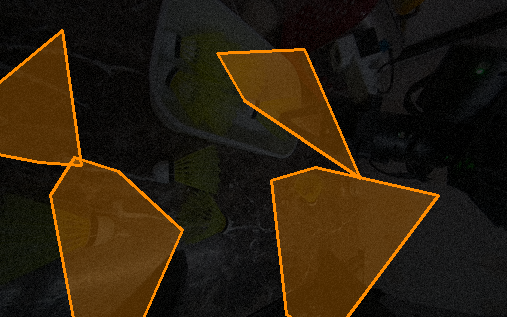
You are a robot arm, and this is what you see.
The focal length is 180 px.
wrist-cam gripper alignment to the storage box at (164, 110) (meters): left 0.086, up 0.049
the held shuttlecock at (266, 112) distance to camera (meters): 0.251
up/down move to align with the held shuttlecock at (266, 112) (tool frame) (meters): up 0.028
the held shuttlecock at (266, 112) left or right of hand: right
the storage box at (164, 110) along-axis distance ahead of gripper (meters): 0.115
